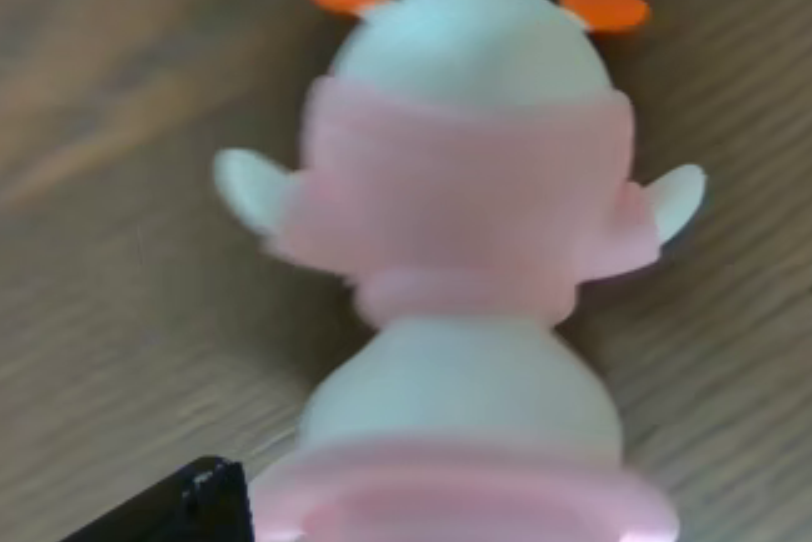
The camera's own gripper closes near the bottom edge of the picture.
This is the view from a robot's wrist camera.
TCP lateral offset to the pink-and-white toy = 9mm left
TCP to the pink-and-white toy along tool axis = 9mm
